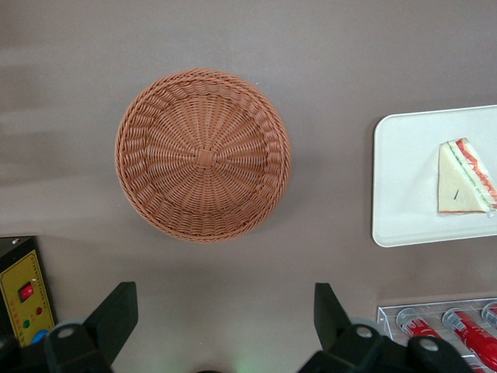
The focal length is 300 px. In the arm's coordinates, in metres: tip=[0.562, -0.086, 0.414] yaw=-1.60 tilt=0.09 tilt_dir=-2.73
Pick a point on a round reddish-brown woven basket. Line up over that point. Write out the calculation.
Round reddish-brown woven basket: pixel (203, 154)
Going straight down, the gripper lands at: (234, 166)
Gap right in the image ≈ -0.055 m
Gap up in the image ≈ 0.023 m
Image right, in the arm's axes = (cos(yaw), sin(yaw)) = (cos(-1.60), sin(-1.60)) = (-0.029, -1.000)
Image up, in the arm's axes = (-sin(yaw), cos(yaw)) = (1.000, -0.029)
Move = gap right × image right + gap up × image up = -0.055 × (-0.029, -1.000) + 0.023 × (1.000, -0.029) = (0.025, 0.054) m
New position = tip + move = (0.562, -0.086) + (0.025, 0.054) = (0.587, -0.032) m
Distance to move = √(0.025² + 0.054²) = 0.060 m
Lined up before moving (within 0.02 m)? 0.060 ≥ 0.02, so no
